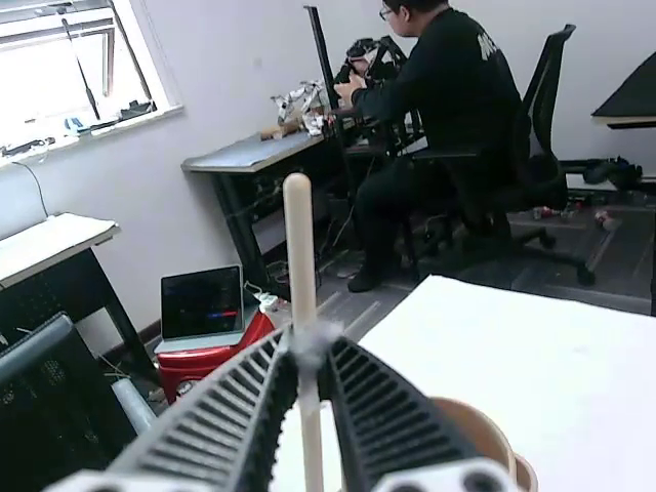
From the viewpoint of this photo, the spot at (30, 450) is 46.5 cm away.
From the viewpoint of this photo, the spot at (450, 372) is 50.3 cm away.
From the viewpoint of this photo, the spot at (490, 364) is 49.8 cm away.
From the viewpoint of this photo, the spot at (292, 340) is 12.3 cm away.
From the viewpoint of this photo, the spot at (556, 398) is 43.9 cm away.
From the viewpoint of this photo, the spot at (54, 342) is 41.6 cm away.
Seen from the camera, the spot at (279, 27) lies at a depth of 241.2 cm.
